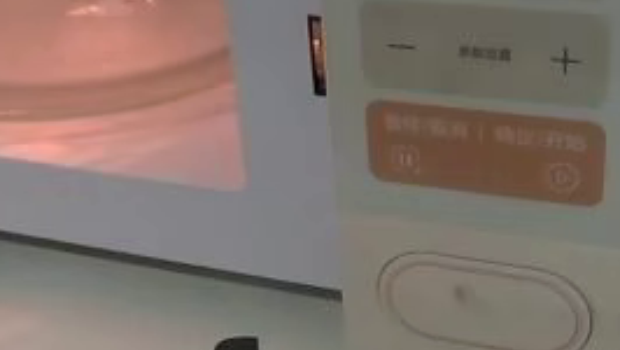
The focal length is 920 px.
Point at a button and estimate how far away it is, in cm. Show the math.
Location: (490, 306)
Opposite edges: (381, 286), (590, 323)
Apparent span = sqrt((590 - 381)**2 + (323 - 286)**2) = 212 px
Physical span ~ 5.7 cm
Depth = focal length * physical span / apparent span = 920 * 5.7 / 212 = 24.7 cm
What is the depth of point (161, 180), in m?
0.291
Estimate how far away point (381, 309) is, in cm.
25.9
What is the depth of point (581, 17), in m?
0.207
